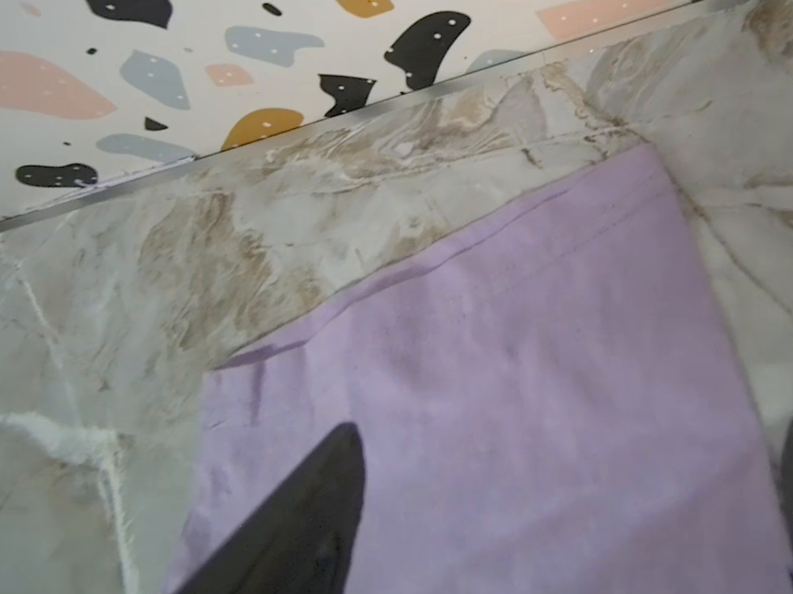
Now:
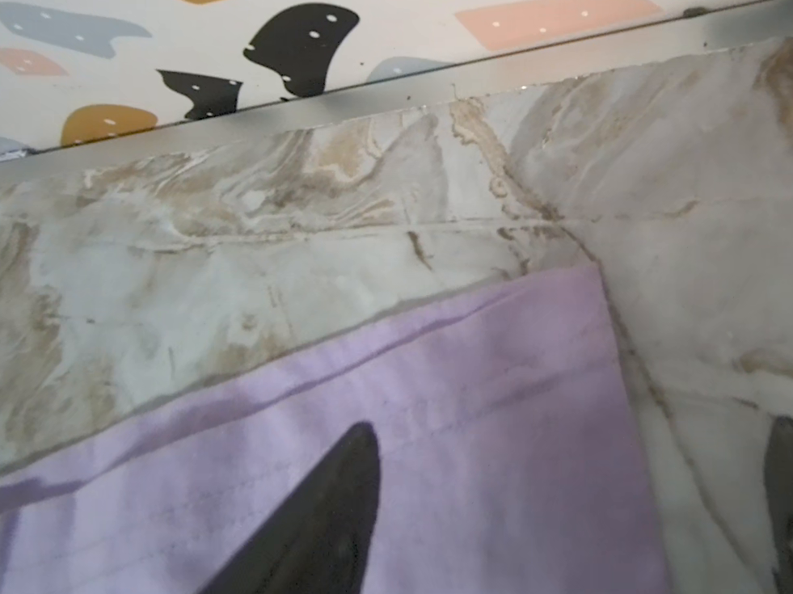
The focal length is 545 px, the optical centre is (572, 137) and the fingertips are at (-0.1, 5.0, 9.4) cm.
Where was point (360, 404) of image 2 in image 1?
[506, 250]
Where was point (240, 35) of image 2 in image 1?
[386, 40]
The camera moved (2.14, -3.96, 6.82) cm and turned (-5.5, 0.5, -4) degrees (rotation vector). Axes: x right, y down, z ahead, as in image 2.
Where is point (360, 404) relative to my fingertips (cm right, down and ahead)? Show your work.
Same point in image 1: (506, 250)
Lens distortion: small
With the camera's turn undone = (506, 250) rotated by (5.5, -0.5, 4) degrees = (496, 192)
Shift in y = 192 - 404 = -212 px
Pixels from centre = 192 - 137 = 55 px
Depth = (focal length * move down - pixels from centre * move ahead) / shift = (545 * (-3.96) - 55 * 6.82) / (-212) = (-2158.2 - 375.1) / (-212) = -2533.3 / (-212) = 11.9 cm
Right of the camera ≈ -4.7 cm
Down from the camera ≈ 5.5 cm
Offset = (right, down, depth) - fingertips = (-4.7, 5.5, 11.9) - (-0.1, 5.0, 9.4) = (-4.6, 0.5, 2.5) cm
Between the fingers? no
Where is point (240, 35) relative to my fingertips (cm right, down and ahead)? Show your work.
Same point in image 1: (386, 40)
Lens distortion: small
With the camera's turn undone = (386, 40) rotated by (5.5, -0.5, 4) degrees = (386, -29)
Shift in x = 386 - 240 = 146 px
Pixels from centre = 386 - 572 = -186 px
Depth = (focal length * move right - pixels from centre * move ahead) / shift = (545 * 2.14 - (-186) * 6.82) / 146 = (1166.3 - (-1268.52)) / 146 = 2434.82 / 146 = 16.7 cm
Right of the camera = (x - centre x) * depth / focal length = (240 - 572) * 16.7 / 545 = -10.2 cm
Down from the camera = (y - centre y) * depth / focal length = (35 - 137) * 16.7 / 545 = -3.1 cm
Offset = (right, down, depth) - fingertips = (-10.2, -3.1, 16.7) - (-0.1, 5.0, 9.4) = (-10.1, -8.1, 7.3) cm
Between the fingers? no
